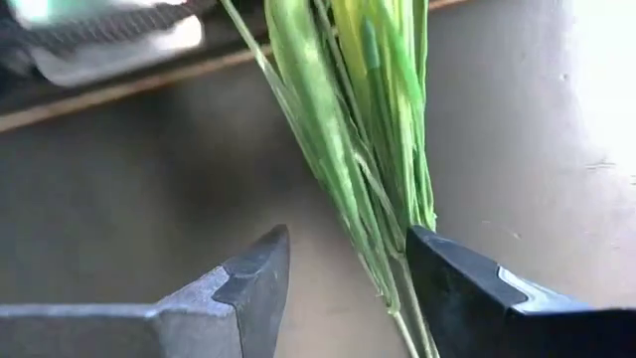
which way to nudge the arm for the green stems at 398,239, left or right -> Right
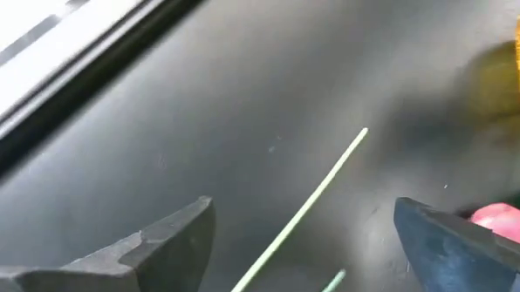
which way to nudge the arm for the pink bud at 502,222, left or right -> Right
